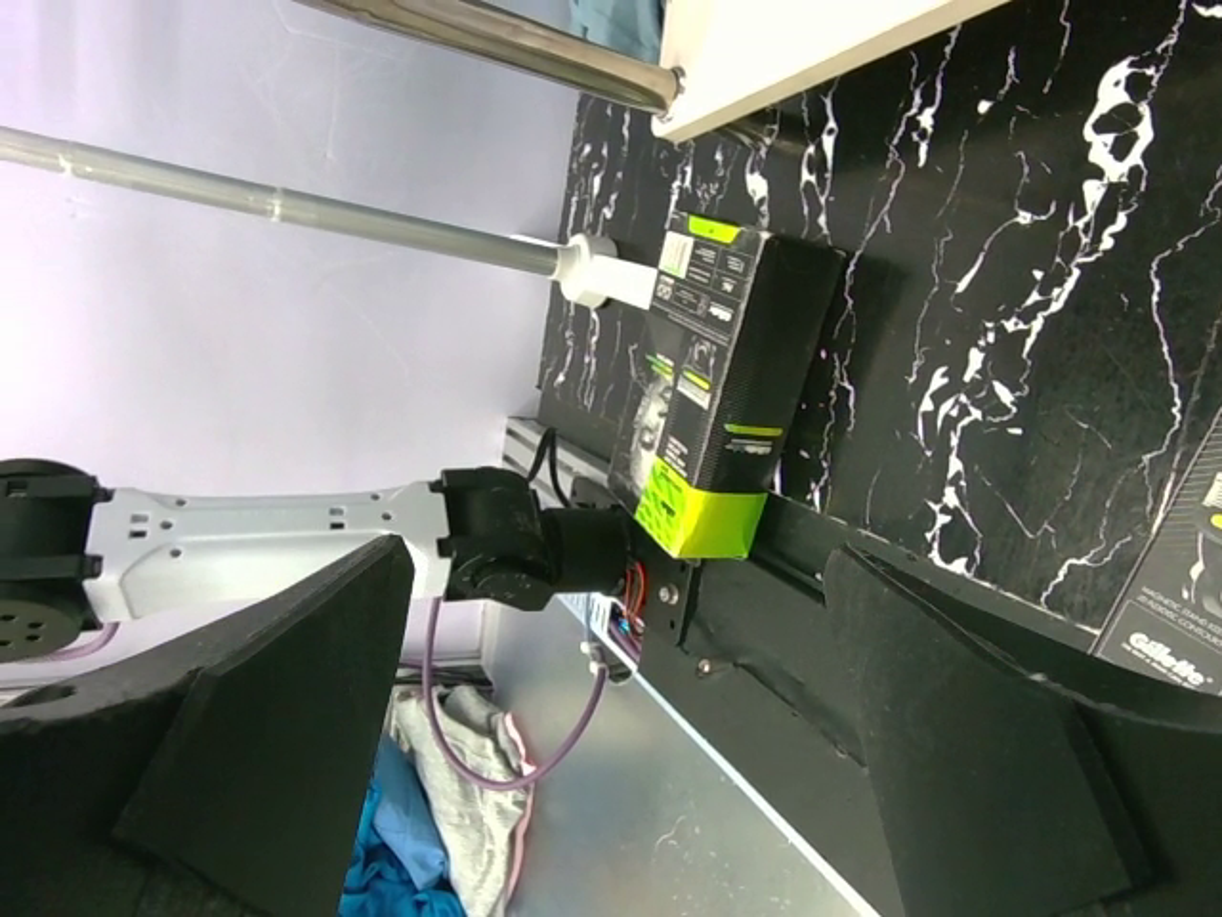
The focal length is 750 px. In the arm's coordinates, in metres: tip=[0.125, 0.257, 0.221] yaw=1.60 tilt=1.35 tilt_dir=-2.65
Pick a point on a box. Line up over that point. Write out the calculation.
Box: pixel (739, 295)
Spot straight below the gripper: (1192, 574)
Gap right in the picture ~ -0.155 m
Gap up in the picture ~ 0.146 m
Picture right, in the arm's axes = (cos(yaw), sin(yaw)) = (cos(1.60), sin(1.60)) = (-0.029, 1.000)
Picture up, in the arm's axes = (-sin(yaw), cos(yaw)) = (-1.000, -0.029)
Move = gap right * picture right + gap up * picture up = -0.155 * (-0.029, 1.000) + 0.146 * (-1.000, -0.029) = (-0.142, -0.159) m
Target = tip + move = (0.125, 0.257) + (-0.142, -0.159) = (-0.017, 0.098) m
Length of the move = sqrt((-0.142)**2 + (-0.159)**2) = 0.213 m
Lined up before moving (within 0.02 m)? 0.213 >= 0.02, so no
